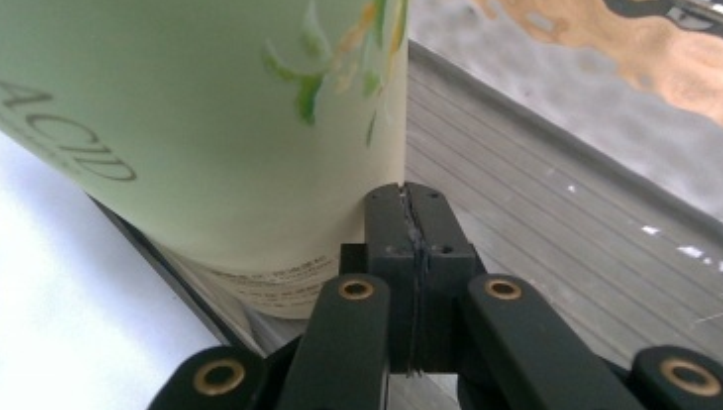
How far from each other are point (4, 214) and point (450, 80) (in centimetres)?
21.8

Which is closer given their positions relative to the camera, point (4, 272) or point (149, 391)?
point (149, 391)

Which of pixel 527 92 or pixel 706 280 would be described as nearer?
pixel 706 280

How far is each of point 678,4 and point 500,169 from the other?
8.3 centimetres

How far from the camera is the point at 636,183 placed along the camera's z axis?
17.7 centimetres

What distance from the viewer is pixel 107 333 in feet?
0.56

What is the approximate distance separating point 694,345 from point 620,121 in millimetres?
85

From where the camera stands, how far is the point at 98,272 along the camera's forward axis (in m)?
0.18

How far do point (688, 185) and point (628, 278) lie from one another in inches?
1.77

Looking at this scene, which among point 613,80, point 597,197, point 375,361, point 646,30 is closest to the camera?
point 375,361

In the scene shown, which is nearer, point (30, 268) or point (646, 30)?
point (646, 30)

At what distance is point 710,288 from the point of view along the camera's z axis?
159 mm

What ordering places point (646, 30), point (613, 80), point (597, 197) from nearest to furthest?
point (646, 30), point (613, 80), point (597, 197)

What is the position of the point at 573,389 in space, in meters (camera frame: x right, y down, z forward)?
(0.025, 0.022, 0.052)

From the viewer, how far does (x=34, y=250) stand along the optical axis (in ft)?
0.62

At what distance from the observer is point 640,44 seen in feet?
0.46

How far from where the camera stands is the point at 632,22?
0.14 metres

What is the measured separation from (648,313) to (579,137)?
0.252ft

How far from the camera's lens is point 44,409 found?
16.1 centimetres

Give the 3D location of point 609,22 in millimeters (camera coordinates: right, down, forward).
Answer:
(82, -61, 140)

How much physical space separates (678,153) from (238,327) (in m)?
0.18

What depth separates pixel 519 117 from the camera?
0.20m

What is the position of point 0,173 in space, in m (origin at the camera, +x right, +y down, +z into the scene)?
(-0.176, -0.015, 0.209)
